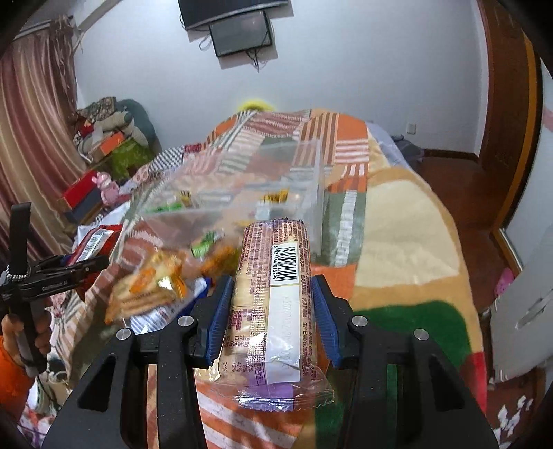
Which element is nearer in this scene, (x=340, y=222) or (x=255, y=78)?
(x=340, y=222)

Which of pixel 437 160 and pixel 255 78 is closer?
pixel 255 78

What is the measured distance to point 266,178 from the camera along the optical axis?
36.6 centimetres

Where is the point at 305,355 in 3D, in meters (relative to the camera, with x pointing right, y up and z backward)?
(0.015, -0.054, -0.080)

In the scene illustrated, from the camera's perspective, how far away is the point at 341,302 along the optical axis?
0.293ft

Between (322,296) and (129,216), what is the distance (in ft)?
1.559

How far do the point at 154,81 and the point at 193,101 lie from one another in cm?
41.1

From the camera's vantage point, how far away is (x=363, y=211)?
0.847 feet

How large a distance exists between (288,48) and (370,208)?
1438 mm

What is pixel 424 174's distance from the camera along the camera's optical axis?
1274 millimetres

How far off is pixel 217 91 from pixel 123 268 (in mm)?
1492

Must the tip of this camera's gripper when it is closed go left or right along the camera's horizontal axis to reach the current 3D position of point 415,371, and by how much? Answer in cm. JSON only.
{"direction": "right", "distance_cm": 4.6}

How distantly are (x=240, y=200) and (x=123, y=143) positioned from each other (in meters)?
1.570

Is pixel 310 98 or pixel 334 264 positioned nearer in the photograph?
pixel 334 264

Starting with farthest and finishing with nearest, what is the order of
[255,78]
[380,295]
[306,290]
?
1. [255,78]
2. [380,295]
3. [306,290]

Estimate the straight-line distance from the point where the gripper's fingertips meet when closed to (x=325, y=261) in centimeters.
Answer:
12.7

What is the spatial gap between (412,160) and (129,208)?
155.7cm

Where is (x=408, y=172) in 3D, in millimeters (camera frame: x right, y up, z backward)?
(233, 96, -296)

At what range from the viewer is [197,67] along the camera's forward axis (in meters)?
1.165

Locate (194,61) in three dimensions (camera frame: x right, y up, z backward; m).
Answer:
(-0.552, 1.230, -1.132)

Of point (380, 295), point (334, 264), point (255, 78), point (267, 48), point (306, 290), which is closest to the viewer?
point (306, 290)

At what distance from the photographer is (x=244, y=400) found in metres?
0.071

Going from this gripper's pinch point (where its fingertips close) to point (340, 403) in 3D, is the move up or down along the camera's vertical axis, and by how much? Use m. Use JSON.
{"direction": "down", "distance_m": 0.101}

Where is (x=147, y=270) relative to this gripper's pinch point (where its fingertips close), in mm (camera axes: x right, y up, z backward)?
(-113, -1, -40)

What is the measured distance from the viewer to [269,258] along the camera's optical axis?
0.121 meters

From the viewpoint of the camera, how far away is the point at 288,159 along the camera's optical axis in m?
0.329

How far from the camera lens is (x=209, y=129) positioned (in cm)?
153.7
